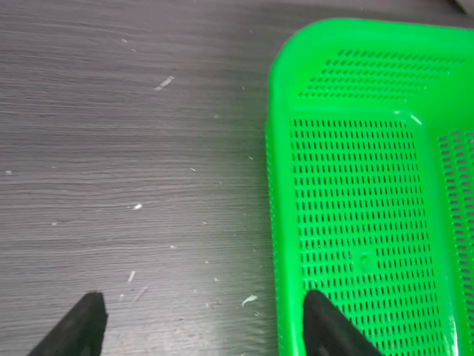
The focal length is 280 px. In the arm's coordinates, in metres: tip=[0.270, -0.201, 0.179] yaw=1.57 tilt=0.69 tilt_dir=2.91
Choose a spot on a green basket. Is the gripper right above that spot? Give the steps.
Green basket: at (427, 205)
Spot straight below the gripper: (163, 247)
Gap right in the picture ≈ 0.298 m
Gap up in the picture ≈ 0.035 m
Picture right, in the arm's axes = (cos(yaw), sin(yaw)) = (cos(1.57), sin(1.57)) = (0.001, 1.000)
Picture up, in the arm's axes = (-sin(yaw), cos(yaw)) = (-1.000, 0.001)
Move = gap right * picture right + gap up * picture up = 0.298 * (0.001, 1.000) + 0.035 * (-1.000, 0.001) = (-0.035, 0.298) m
Target = tip + move = (0.270, -0.201) + (-0.035, 0.298) = (0.235, 0.097) m
Length of the move = sqrt((-0.035)^2 + 0.298^2) = 0.300 m
Lined up (within 0.02 m)? 0.300 >= 0.02, so no
